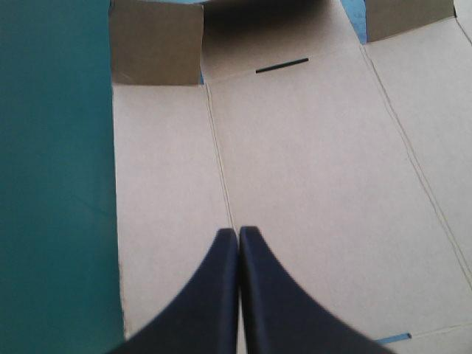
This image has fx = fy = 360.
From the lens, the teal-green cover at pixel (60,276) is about 32 cm away.
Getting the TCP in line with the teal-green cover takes 15 cm left and 14 cm down.
